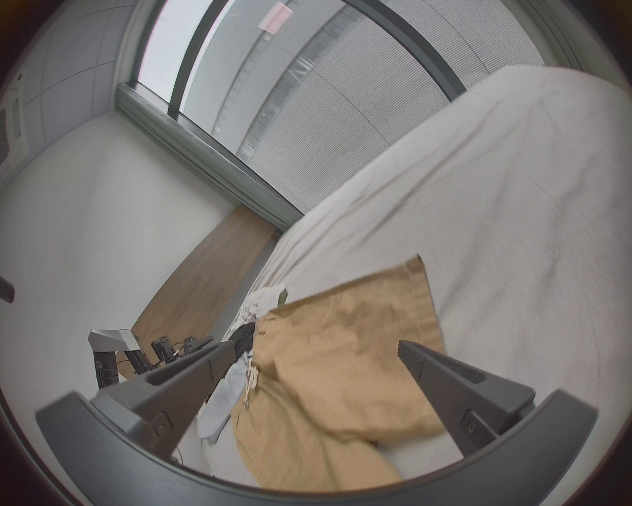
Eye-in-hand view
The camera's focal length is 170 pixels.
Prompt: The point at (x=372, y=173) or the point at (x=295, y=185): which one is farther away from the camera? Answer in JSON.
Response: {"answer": "point at (x=295, y=185)"}

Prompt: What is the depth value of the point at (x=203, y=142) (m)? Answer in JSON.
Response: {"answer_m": 1.103}

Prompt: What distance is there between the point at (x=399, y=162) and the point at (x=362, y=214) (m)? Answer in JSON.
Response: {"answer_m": 0.282}

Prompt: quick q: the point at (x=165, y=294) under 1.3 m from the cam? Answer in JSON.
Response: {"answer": true}

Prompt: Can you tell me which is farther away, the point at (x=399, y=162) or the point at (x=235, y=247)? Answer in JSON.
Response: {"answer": "point at (x=235, y=247)"}

